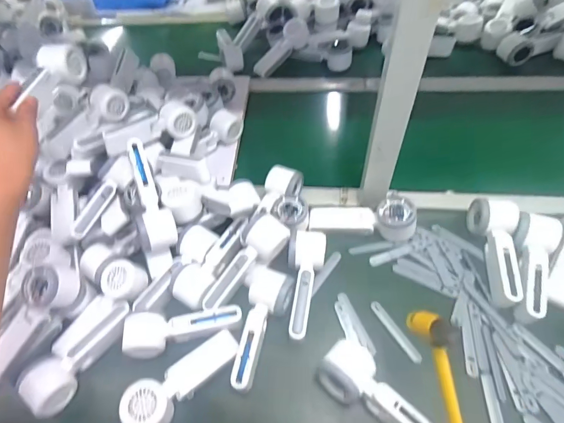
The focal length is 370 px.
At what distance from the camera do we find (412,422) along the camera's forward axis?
1.391 feet

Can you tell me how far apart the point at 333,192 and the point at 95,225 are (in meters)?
0.42

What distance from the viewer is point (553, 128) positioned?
119.3 cm

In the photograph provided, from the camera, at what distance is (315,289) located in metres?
0.57

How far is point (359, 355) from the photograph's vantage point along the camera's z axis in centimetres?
46.5

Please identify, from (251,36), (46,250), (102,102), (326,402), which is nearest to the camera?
(326,402)

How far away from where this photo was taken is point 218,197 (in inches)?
24.03

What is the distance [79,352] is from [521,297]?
603 millimetres

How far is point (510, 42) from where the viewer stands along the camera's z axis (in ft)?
2.88

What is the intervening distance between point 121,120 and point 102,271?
28.2 cm

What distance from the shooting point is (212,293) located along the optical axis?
20.55 inches

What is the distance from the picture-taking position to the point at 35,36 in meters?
0.87

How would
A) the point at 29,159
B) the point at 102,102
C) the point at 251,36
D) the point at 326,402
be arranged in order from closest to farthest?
the point at 29,159, the point at 326,402, the point at 102,102, the point at 251,36

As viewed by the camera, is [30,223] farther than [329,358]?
Yes

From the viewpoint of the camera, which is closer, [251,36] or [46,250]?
[46,250]

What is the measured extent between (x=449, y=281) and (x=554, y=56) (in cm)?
69.6

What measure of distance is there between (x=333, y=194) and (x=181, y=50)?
105.4cm

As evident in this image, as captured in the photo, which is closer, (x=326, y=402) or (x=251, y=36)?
(x=326, y=402)

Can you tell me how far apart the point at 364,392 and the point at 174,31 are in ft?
4.59

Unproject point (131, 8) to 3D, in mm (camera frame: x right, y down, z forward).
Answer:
(-472, -637, 1109)

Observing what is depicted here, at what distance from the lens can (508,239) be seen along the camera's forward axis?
562 mm

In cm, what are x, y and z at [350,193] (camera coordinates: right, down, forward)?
(12.2, -3.3, 67.5)

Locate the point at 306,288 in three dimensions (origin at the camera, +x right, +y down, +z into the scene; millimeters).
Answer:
(34, 111, 527)
